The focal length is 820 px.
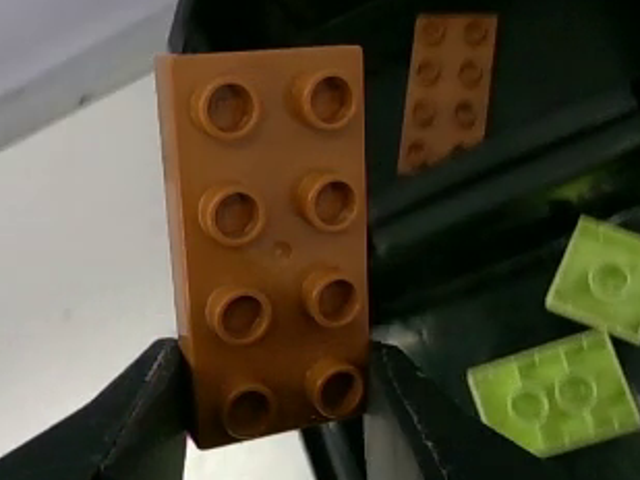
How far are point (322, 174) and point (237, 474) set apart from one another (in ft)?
0.728

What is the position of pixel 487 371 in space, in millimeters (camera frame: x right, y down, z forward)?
(56, 44, 276)

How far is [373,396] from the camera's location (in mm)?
125

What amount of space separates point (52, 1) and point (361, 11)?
5.26 inches

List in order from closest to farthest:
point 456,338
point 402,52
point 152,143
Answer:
point 456,338 → point 402,52 → point 152,143

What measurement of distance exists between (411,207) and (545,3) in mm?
126

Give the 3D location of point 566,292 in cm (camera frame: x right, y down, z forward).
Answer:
(8.1, 1.7, 27.3)

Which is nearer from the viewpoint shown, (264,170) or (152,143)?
(264,170)

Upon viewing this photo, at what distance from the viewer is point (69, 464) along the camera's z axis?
0.286ft

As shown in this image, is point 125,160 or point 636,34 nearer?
point 636,34

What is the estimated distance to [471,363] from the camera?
299 mm

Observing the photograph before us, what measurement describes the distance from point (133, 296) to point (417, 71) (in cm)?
15.3

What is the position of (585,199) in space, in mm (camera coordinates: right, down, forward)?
(81, -12, 256)

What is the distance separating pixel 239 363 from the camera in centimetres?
13.2

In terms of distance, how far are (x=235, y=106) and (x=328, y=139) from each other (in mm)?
16

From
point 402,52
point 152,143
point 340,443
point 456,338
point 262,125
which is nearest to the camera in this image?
point 262,125

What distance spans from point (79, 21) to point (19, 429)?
187 mm

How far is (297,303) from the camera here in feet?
0.439

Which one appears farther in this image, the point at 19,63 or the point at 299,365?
the point at 19,63

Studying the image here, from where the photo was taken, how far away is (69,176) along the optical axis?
1.227ft

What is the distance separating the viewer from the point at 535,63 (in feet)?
1.026

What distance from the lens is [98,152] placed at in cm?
37.1

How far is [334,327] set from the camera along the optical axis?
13.6 centimetres
